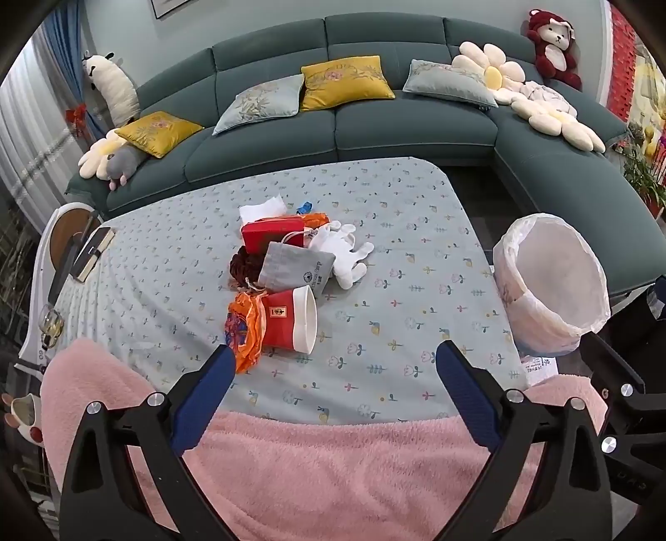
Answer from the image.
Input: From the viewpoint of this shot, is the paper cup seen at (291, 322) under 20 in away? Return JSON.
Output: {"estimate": true}
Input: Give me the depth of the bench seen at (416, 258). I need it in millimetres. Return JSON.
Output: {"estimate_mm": 402}
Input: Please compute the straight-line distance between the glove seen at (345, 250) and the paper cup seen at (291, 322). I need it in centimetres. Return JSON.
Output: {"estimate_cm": 14.2}
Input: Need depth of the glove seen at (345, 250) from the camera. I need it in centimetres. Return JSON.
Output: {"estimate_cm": 39.7}
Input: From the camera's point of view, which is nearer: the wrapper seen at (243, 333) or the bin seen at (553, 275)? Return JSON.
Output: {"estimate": "wrapper"}
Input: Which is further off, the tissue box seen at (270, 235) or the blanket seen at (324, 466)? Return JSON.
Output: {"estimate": "tissue box"}
